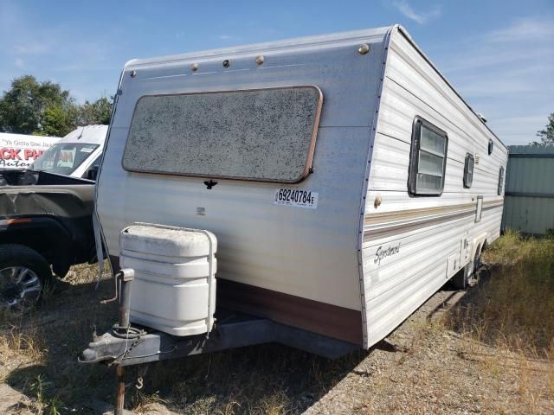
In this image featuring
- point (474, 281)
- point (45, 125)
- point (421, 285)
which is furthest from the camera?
point (45, 125)

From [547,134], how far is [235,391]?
108 ft

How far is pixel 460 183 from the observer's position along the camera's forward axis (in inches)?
214

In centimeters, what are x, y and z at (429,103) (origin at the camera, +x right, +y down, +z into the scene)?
(130, -89, 392)

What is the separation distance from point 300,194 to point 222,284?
3.47ft

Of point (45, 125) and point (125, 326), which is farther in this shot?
point (45, 125)

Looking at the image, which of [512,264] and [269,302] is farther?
[512,264]

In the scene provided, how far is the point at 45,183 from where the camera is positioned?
643cm

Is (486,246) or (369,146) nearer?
(369,146)

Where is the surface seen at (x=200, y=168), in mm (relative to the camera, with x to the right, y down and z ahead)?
(-573, -294, 3439)

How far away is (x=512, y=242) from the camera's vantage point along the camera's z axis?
10875 mm

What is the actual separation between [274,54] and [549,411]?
10.6ft

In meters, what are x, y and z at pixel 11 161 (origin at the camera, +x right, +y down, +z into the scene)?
(-10.29, -1.80, 17.84)

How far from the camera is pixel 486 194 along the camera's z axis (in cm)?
760

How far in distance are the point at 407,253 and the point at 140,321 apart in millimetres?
2074

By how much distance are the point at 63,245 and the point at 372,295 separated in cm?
368

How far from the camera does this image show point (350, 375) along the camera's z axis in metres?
3.80

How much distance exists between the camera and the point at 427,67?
373 cm

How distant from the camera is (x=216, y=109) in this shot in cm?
348

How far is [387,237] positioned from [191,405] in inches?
73.4

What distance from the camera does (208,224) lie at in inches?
135

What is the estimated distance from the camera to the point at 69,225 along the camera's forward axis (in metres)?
5.18

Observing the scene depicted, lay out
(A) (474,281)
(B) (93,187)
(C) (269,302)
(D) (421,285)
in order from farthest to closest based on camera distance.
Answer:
(A) (474,281) → (B) (93,187) → (D) (421,285) → (C) (269,302)
